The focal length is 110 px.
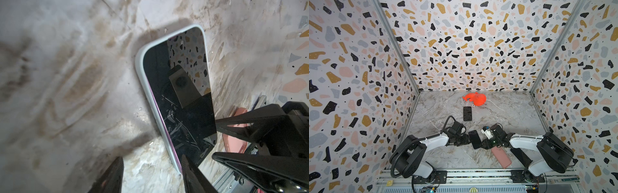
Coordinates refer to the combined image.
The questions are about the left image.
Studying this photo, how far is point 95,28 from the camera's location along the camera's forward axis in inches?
2.61

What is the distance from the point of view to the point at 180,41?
0.306ft

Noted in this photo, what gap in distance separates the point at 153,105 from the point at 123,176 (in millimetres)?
69

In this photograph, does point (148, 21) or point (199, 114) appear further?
point (199, 114)

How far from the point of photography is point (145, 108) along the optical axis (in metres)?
0.099

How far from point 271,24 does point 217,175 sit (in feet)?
1.037

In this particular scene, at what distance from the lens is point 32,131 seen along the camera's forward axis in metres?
0.061

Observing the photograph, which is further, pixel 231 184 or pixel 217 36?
pixel 231 184

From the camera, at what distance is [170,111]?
10.3 centimetres

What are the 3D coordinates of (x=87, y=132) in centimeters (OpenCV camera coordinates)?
(-4.6, 2.1, 7.7)

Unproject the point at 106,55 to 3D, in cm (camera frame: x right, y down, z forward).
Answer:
(-3.1, -2.9, 7.3)

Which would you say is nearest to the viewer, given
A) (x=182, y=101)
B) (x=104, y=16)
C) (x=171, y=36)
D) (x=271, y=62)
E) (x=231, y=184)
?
(x=104, y=16)

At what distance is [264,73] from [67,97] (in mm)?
386

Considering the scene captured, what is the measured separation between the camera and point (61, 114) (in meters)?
0.066

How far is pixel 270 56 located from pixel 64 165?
0.419 meters

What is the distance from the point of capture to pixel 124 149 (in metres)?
0.096

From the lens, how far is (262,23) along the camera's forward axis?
196 mm
